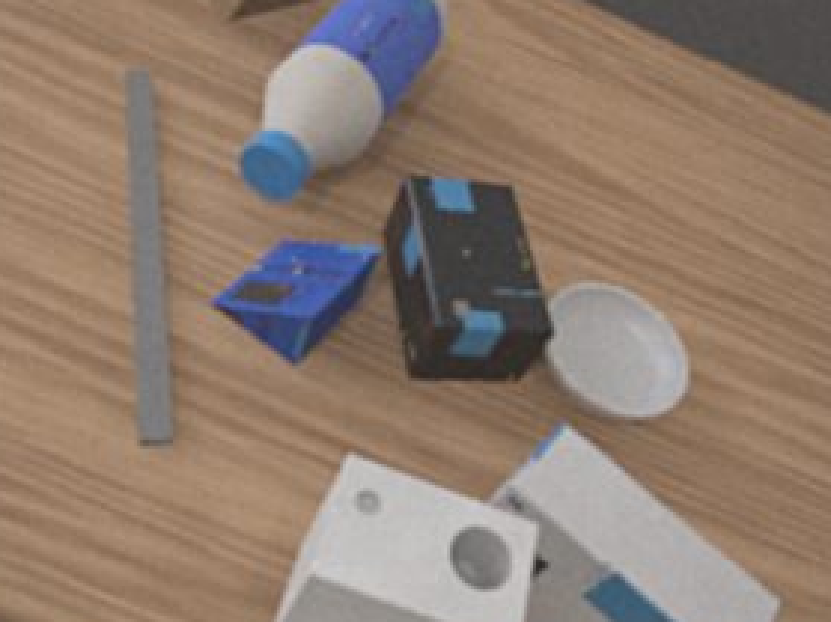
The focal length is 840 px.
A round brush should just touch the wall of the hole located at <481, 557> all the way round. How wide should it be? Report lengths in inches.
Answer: 0.8 inches
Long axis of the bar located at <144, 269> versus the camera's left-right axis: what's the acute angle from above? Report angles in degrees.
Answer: 78°
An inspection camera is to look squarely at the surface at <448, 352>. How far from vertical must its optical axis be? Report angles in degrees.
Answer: 90°
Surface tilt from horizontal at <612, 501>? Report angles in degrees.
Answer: 0°
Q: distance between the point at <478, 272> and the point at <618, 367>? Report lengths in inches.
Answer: 3.7 inches
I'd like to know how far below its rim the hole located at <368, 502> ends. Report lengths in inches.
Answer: 0.2 inches
